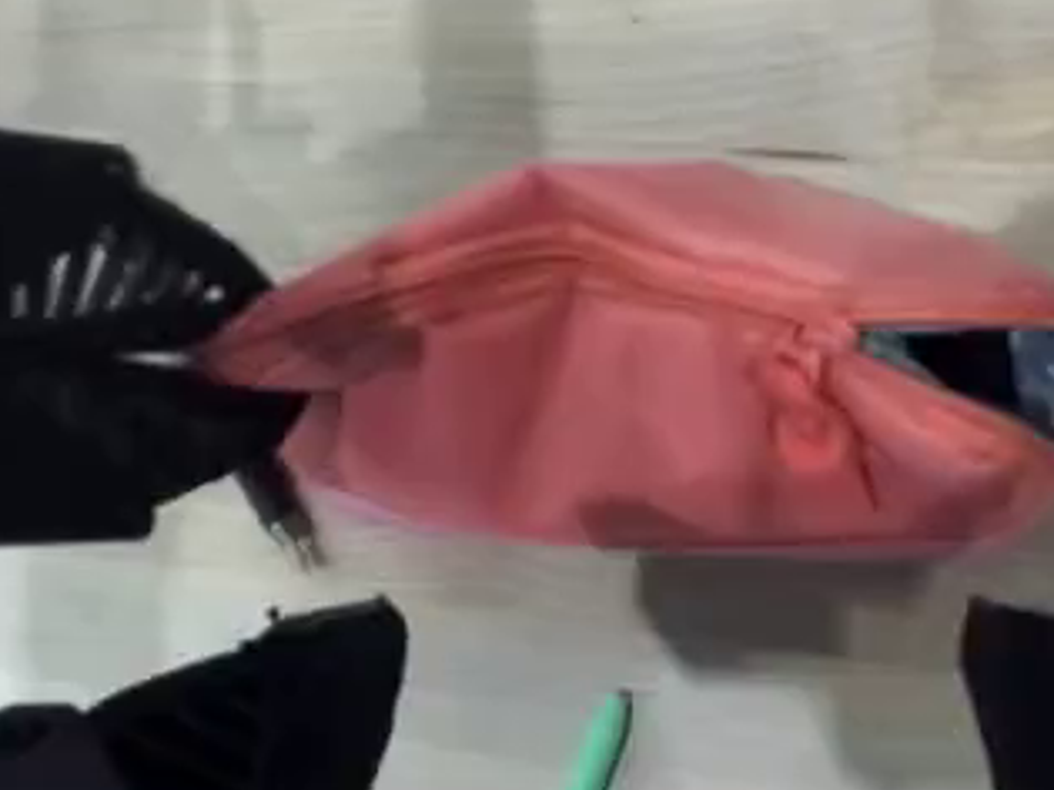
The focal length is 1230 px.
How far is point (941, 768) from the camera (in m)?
0.34
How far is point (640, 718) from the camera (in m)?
0.36
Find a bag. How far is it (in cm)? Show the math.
Position in the image: (647, 356)
Edges: (647, 548), (656, 166)
Span in pixels = √((656 − 647)² + (548 − 166)²) = 382 px
True span ≈ 9.1 cm
Depth = focal length × true span / span in pixels = 1230 × 9.1 / 382 = 29.3 cm
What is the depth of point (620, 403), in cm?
28.5
